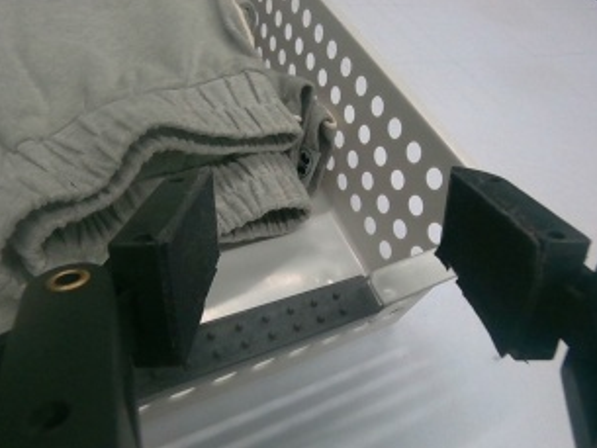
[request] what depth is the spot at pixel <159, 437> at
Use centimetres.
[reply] Maybe 15.3cm.
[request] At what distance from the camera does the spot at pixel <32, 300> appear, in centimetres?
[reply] The spot at pixel <32, 300> sits about 7.0cm away.
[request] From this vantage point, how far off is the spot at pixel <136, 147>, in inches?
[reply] Maybe 6.1in.
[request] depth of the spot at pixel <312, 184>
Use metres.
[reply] Roughly 0.228m from the viewpoint.
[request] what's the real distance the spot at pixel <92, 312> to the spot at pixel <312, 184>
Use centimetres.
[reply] My estimate is 16.9cm.
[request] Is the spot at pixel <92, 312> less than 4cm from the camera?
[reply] no
